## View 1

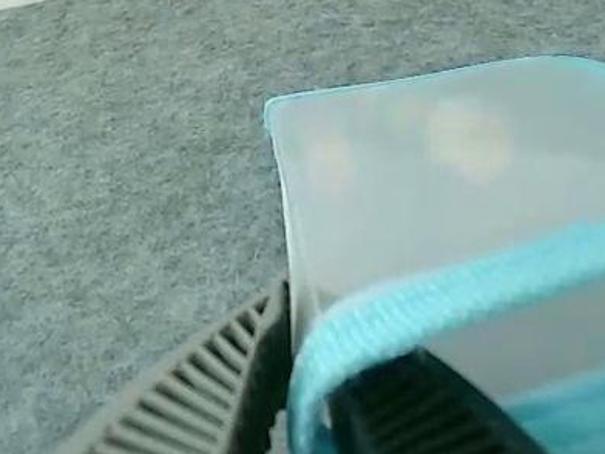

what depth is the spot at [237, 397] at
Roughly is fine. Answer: Looks like 10 cm.
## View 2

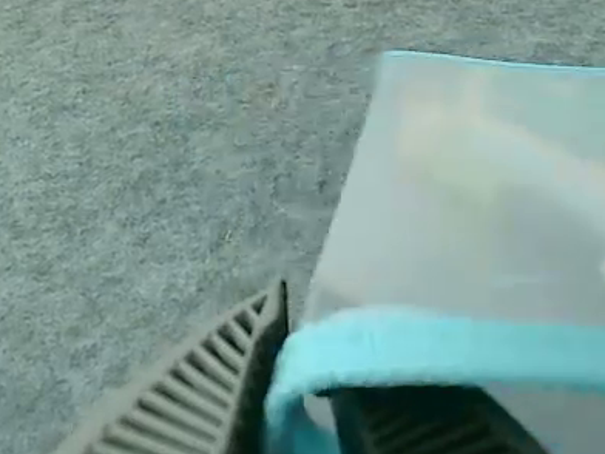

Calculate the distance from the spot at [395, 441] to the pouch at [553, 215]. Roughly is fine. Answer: 14 cm or so.
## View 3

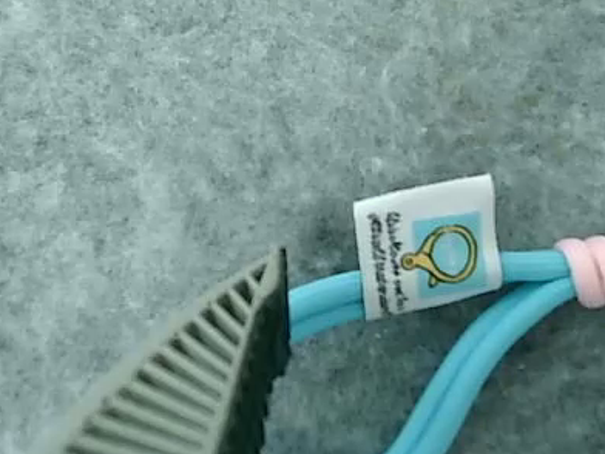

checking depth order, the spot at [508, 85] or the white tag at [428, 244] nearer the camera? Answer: The white tag at [428, 244], I think.
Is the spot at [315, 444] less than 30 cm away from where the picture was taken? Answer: yes
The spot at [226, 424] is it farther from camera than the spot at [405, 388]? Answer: no
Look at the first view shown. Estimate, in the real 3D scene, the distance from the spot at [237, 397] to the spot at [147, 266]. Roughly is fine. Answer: Roughly 17 cm in a straight line.
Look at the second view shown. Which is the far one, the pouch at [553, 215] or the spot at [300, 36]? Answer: The spot at [300, 36].
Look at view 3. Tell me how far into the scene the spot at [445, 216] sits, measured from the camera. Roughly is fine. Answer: I'd estimate 13 cm.
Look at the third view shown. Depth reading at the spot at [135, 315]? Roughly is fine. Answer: Roughly 15 cm.
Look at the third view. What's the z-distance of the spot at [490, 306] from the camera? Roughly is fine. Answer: Close to 15 cm.
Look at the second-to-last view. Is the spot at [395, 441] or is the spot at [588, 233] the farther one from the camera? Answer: The spot at [588, 233] is deeper.
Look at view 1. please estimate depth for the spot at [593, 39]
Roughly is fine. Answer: Its depth is about 28 cm.
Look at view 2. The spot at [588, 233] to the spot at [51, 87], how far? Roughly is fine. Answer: Estimated: 24 cm.
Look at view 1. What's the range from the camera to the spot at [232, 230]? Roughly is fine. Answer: Maybe 26 cm.
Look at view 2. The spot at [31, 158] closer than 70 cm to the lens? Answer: yes
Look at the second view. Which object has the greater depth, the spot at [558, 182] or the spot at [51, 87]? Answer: I think the spot at [51, 87].
